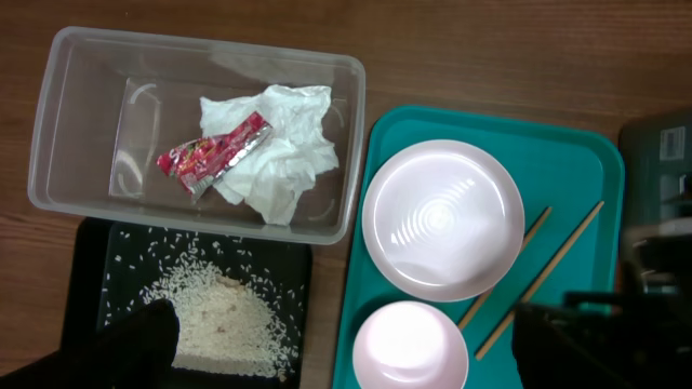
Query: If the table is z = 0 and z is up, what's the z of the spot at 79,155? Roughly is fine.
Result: 5 centimetres
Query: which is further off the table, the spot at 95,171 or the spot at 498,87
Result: the spot at 95,171
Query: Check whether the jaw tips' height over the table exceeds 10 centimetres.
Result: yes
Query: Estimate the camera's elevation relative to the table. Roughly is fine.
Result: 43 centimetres
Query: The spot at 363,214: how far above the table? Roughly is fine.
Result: 2 centimetres
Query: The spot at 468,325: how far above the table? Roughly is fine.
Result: 0 centimetres
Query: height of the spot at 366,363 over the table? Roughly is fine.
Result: 2 centimetres
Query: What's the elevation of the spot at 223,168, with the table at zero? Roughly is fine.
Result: 3 centimetres
